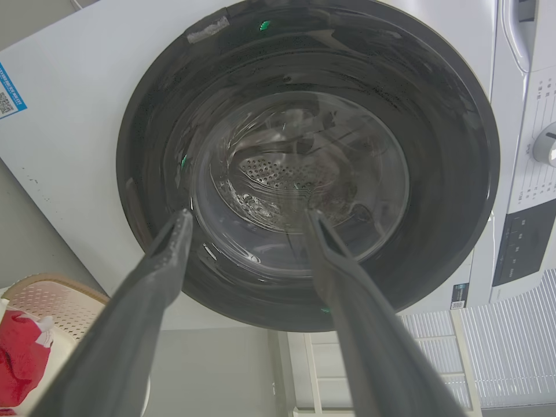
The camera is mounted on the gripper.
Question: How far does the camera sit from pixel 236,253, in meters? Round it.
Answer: The depth is 0.50 m.

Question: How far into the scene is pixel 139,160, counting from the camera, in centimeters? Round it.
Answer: Maybe 38 cm.

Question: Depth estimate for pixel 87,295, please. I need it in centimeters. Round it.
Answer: I'd estimate 44 cm.

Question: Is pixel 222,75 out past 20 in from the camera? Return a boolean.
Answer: false

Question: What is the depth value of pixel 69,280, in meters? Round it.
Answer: Approximately 0.41 m.

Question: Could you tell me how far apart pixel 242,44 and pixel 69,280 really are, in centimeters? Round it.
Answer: Straight line: 42 cm.

